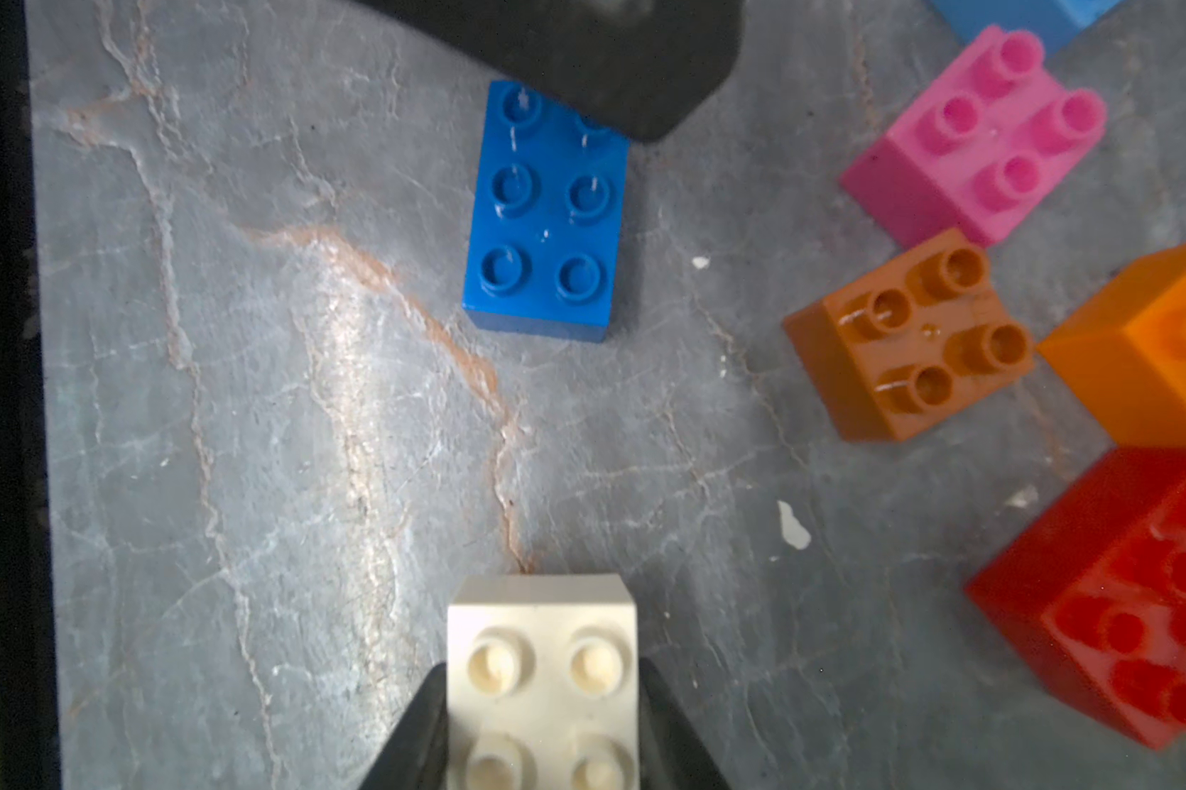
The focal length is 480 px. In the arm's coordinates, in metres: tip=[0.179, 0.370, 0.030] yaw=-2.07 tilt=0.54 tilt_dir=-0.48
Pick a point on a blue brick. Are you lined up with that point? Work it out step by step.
Blue brick: pixel (555, 160)
Spot straight below the gripper: (543, 685)
Error right in the image ≈ 0.002 m
Error up in the image ≈ 0.101 m
Image right, in the arm's axes = (cos(yaw), sin(yaw)) = (cos(-2.07), sin(-2.07)) = (-0.479, -0.878)
Image up, in the arm's axes = (-sin(yaw), cos(yaw)) = (0.878, -0.479)
Move = error right * image right + error up * image up = 0.002 * (-0.479, -0.878) + 0.101 * (0.878, -0.479) = (0.088, -0.050) m
Goal = tip + move = (0.179, 0.370) + (0.088, -0.050) = (0.267, 0.320) m
Distance to move = sqrt(0.088^2 + (-0.050)^2) = 0.101 m
Lined up (within 0.02 m)? 0.101 >= 0.02, so no
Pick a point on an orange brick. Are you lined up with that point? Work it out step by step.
Orange brick: pixel (910, 344)
Spot straight below the gripper: (543, 685)
Error right in the image ≈ 0.074 m
Error up in the image ≈ 0.064 m
Image right, in the arm's axes = (cos(yaw), sin(yaw)) = (cos(-2.07), sin(-2.07)) = (-0.479, -0.878)
Image up, in the arm's axes = (-sin(yaw), cos(yaw)) = (0.878, -0.479)
Move = error right * image right + error up * image up = 0.074 * (-0.479, -0.878) + 0.064 * (0.878, -0.479) = (0.021, -0.096) m
Goal = tip + move = (0.179, 0.370) + (0.021, -0.096) = (0.200, 0.274) m
Distance to move = sqrt(0.021^2 + (-0.096)^2) = 0.098 m
Lined up (within 0.02 m)? 0.098 >= 0.02, so no
